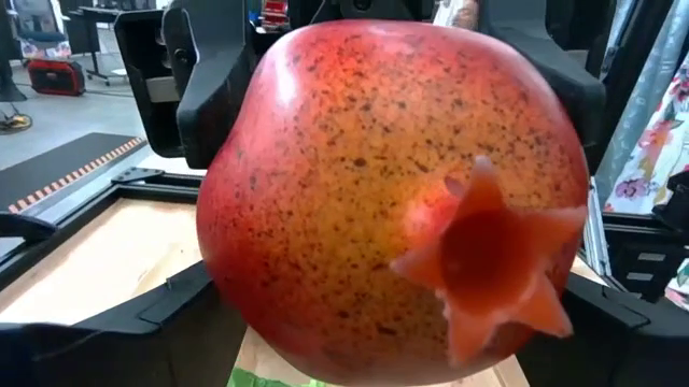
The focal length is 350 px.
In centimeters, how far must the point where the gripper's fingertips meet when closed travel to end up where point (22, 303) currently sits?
42.5

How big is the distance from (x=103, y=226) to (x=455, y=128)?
0.559 m

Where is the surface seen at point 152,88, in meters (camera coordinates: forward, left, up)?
(0.156, 0.088, 0.049)

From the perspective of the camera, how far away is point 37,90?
13.354 ft

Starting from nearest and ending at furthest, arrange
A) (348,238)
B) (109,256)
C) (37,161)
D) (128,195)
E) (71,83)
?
(348,238) → (109,256) → (128,195) → (37,161) → (71,83)

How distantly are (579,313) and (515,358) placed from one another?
1.092ft

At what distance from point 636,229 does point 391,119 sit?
731 millimetres

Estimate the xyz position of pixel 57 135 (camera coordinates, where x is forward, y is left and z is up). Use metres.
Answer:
(3.052, 2.560, 0.534)

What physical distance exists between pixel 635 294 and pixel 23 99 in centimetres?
544.1

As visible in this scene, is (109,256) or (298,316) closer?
(298,316)

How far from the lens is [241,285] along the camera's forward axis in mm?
65

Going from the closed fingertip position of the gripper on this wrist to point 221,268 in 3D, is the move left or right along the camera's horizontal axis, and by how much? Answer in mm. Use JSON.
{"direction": "left", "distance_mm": 35}

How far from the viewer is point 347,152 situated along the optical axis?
5.7 cm

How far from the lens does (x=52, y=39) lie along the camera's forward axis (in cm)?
424.5

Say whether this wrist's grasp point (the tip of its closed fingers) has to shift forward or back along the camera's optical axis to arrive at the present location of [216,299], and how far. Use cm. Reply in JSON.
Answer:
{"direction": "back", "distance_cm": 3.4}

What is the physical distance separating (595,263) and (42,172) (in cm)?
321.0

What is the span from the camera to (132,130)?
131.83 inches

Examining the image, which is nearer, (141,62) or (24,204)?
(141,62)

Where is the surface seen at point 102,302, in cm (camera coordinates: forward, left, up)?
(36.0, 25.4, -11.1)

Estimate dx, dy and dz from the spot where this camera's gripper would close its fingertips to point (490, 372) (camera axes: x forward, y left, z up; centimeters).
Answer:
(21.9, -12.6, -14.9)

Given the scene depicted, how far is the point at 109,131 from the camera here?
3.289 metres

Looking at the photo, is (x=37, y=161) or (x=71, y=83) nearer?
(x=37, y=161)

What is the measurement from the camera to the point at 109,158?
9.052 ft

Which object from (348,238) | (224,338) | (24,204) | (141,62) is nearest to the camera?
(348,238)

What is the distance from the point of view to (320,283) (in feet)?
0.190

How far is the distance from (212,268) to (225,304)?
0.50 inches

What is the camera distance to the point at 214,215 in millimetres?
68
